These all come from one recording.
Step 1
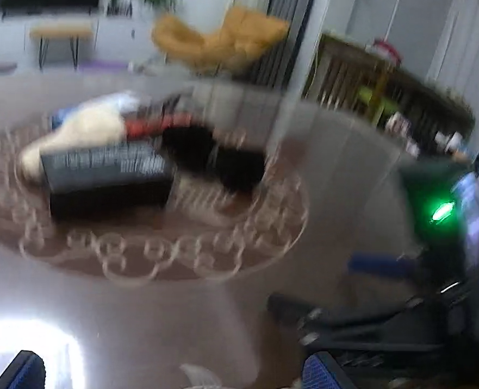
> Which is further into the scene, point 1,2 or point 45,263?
point 1,2
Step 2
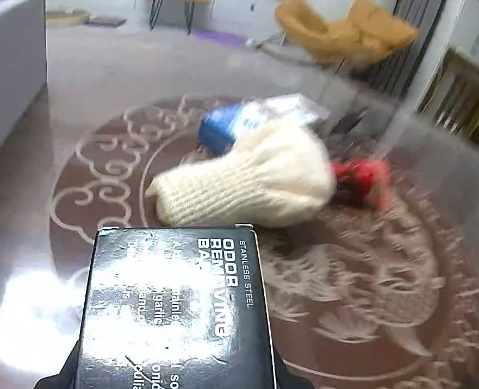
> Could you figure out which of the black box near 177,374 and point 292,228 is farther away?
point 292,228
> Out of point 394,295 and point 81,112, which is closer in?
point 394,295
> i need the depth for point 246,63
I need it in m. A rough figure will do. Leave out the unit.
0.5
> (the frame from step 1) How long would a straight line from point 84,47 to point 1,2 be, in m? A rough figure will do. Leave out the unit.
0.9
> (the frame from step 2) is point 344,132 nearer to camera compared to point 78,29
Yes
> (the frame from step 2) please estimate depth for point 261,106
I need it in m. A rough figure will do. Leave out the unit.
0.3
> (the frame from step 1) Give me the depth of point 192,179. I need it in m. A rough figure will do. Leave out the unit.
0.3
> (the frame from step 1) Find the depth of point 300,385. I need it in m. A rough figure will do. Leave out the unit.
0.2
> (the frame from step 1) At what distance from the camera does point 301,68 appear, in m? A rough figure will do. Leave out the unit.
2.5
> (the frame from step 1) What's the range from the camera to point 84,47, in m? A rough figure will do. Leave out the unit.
2.4
